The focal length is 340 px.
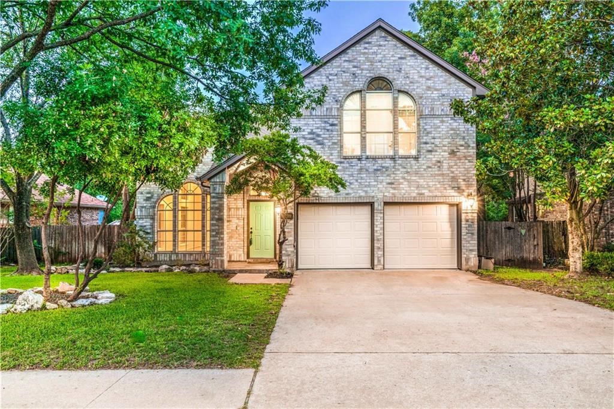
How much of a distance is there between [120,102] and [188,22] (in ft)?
5.18

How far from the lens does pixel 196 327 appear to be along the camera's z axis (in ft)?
17.1

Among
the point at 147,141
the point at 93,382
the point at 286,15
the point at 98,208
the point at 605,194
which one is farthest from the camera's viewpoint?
the point at 98,208

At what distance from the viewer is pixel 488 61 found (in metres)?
11.2

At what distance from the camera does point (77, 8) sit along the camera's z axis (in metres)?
6.32

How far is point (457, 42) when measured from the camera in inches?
633

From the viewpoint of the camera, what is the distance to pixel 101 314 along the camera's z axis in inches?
237

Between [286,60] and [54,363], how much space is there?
20.4ft

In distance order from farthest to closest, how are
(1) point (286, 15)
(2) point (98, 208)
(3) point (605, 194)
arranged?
(2) point (98, 208) → (3) point (605, 194) → (1) point (286, 15)

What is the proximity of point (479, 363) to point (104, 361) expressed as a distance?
173 inches

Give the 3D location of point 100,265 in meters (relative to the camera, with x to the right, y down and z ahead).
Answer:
(-6.97, 2.07, 11.64)

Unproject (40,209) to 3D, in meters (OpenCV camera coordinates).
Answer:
(-9.70, 0.19, 12.55)

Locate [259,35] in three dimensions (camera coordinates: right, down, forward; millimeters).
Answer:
(-903, -3209, 6531)

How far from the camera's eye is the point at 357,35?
11.2 meters

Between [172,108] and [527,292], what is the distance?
8595mm

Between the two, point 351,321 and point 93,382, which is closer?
point 93,382

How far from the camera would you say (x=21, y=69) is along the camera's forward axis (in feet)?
18.7

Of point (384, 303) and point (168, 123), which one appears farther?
point (384, 303)

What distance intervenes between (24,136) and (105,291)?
4.08 meters

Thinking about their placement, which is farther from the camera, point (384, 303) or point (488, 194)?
point (488, 194)

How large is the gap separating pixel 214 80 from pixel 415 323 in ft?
19.7

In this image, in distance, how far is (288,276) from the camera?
10141 mm

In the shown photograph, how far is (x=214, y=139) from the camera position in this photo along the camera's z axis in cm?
608
